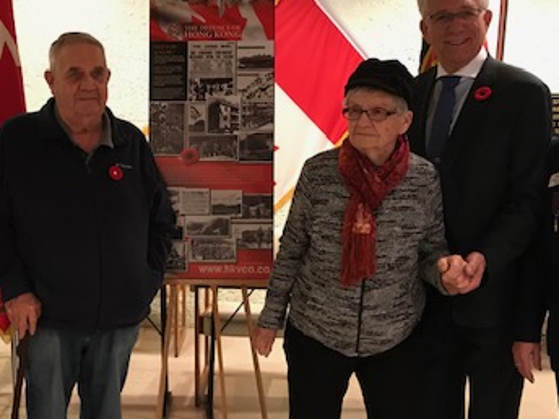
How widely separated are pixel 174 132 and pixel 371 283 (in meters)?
0.94

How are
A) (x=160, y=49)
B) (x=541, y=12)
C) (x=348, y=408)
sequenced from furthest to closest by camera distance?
(x=541, y=12)
(x=348, y=408)
(x=160, y=49)

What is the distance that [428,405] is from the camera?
102 inches

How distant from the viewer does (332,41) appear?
5.48 m

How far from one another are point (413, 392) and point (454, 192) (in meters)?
0.58

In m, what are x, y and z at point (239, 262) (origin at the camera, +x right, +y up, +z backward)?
(-0.14, -0.19, -2.85)

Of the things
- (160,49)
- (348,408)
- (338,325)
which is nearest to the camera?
(338,325)

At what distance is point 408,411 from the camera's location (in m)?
2.32

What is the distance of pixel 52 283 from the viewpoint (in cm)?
240

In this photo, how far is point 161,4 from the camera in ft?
8.94

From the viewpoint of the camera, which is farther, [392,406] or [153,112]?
[153,112]

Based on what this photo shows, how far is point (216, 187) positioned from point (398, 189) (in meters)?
0.79

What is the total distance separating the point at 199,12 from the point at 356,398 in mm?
2389

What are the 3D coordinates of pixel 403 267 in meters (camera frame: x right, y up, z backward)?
(0.34, -0.16, -2.24)

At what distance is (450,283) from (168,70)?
1.20 metres

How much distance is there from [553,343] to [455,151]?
0.60 metres

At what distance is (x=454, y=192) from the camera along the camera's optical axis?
7.84 feet

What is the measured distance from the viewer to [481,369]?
245 cm

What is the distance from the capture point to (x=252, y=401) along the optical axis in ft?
13.5

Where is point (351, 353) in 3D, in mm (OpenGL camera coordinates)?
(198, -396, -2235)

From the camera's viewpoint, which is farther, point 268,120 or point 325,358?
point 268,120

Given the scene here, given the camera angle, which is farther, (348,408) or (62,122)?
(348,408)

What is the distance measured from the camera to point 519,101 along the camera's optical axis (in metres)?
2.36
